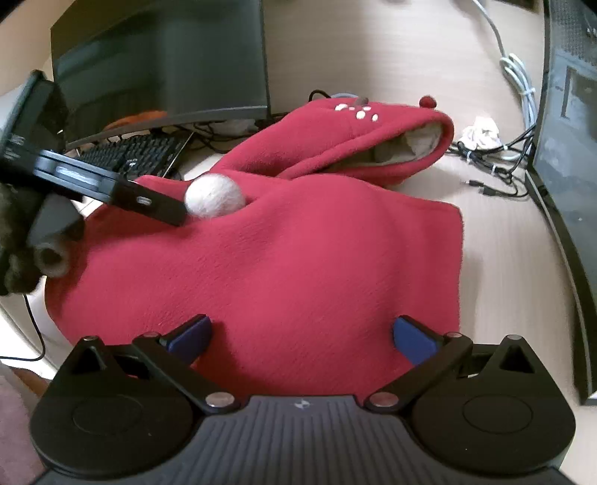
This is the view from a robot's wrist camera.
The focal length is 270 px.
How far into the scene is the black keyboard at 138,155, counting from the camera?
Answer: Looks like 43.4 cm.
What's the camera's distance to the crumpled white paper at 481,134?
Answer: 35.5 cm or so.
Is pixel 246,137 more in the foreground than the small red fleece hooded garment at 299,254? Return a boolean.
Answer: false
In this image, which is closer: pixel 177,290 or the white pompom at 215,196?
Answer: The closer one is pixel 177,290.
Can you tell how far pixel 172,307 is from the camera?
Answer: The camera is 14.2 cm from pixel 172,307.
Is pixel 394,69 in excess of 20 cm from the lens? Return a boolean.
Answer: true
